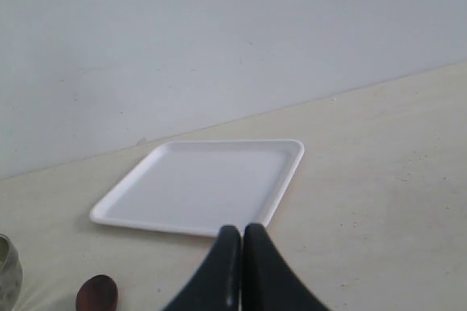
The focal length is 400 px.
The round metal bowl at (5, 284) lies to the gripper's left.
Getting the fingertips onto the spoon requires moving 6 inches to the left, 8 inches down and 9 inches forward.
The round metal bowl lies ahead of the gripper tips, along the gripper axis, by 9 inches.
